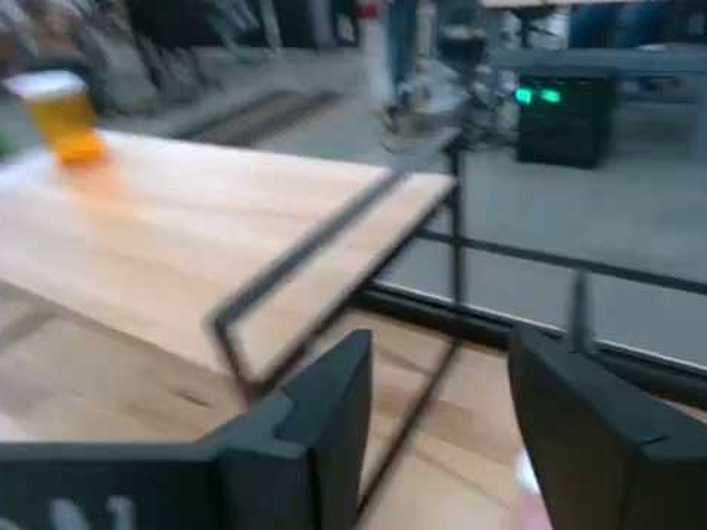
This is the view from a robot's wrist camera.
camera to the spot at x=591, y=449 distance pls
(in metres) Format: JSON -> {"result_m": 0.072}
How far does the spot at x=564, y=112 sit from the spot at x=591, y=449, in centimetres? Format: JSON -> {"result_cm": 267.4}
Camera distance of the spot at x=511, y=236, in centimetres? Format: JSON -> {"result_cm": 193.6}
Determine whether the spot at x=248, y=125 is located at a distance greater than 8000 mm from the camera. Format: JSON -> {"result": false}
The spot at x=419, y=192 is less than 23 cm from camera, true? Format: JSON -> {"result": false}
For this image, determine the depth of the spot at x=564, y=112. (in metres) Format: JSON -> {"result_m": 2.381}
